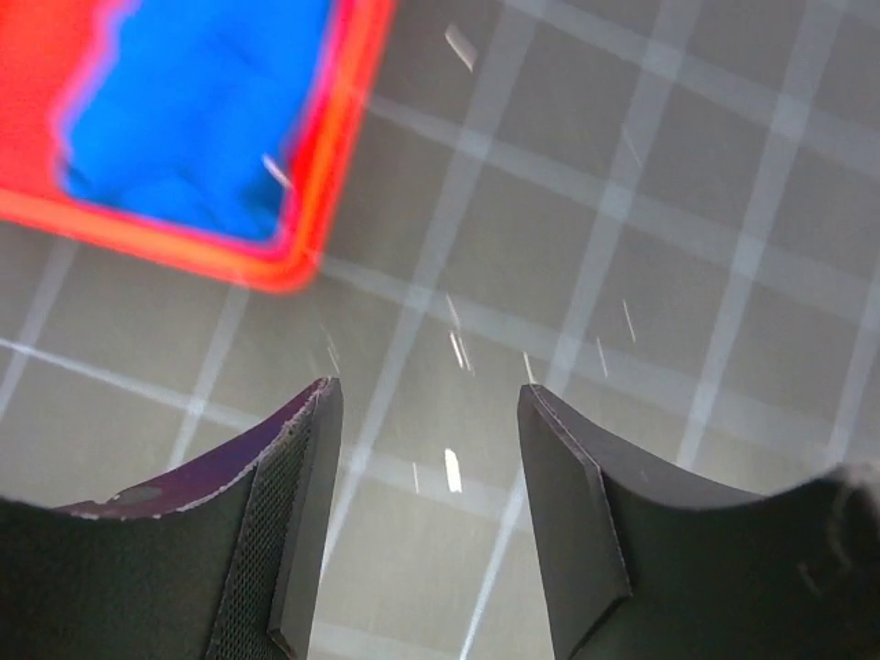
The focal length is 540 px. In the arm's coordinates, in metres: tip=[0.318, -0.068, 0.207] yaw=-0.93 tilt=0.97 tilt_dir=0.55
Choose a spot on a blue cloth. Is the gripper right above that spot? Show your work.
Blue cloth: at (202, 95)
Where the gripper would land: (388, 388)
Gap right in the image ≈ -0.101 m
Gap up in the image ≈ 0.149 m
Image right, in the arm's axes = (cos(yaw), sin(yaw)) = (cos(-0.93), sin(-0.93)) = (0.598, -0.802)
Image up, in the arm's axes = (-sin(yaw), cos(yaw)) = (0.802, 0.598)
Move = gap right × image right + gap up × image up = -0.101 × (0.598, -0.802) + 0.149 × (0.802, 0.598) = (0.059, 0.170) m
Target = tip + move = (0.318, -0.068) + (0.059, 0.170) = (0.377, 0.102) m
Distance to move = √(0.059² + 0.170²) = 0.180 m
Lined up (within 0.02 m)? 0.180 ≥ 0.02, so no
